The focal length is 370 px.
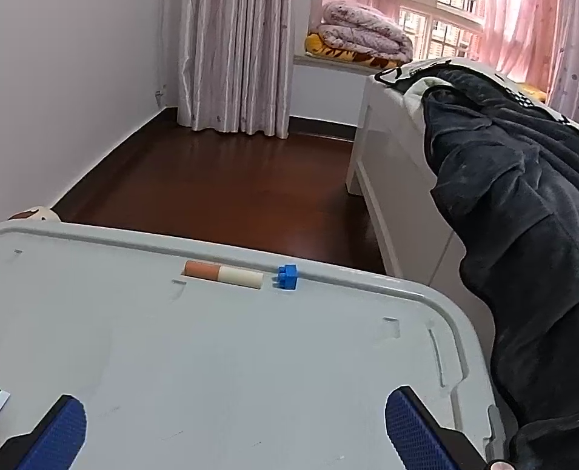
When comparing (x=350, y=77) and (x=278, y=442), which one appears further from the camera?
(x=350, y=77)

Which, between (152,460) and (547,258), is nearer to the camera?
(152,460)

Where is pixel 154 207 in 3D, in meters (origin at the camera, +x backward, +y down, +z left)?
(-1.258, -0.106, 0.471)

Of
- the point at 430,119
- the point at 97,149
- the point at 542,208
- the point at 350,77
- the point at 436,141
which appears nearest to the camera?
the point at 542,208

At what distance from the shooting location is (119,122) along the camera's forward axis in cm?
137.8

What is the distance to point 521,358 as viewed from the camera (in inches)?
11.85

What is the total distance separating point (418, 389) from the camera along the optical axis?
30.2 cm

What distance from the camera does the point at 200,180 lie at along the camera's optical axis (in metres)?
1.46

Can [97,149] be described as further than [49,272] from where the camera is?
Yes

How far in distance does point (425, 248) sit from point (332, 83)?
147.2cm

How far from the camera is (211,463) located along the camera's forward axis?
220 mm

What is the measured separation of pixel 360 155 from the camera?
133.9cm

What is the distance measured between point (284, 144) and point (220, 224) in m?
0.86

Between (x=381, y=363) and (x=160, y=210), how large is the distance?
3.568 feet

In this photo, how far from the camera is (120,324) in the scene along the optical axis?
0.31 metres

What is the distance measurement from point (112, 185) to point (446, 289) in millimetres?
1257

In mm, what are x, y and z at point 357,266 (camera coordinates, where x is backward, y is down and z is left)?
(-1132, 92, -209)

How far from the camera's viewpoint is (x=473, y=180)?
0.44m

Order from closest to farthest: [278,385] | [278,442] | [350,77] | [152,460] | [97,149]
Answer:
[152,460] < [278,442] < [278,385] < [97,149] < [350,77]

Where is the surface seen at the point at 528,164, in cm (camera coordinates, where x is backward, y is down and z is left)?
(-41.4, -10.5, -31.8)

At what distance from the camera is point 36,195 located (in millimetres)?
871

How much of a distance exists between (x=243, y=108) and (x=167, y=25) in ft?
1.96

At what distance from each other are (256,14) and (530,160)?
1.54 meters
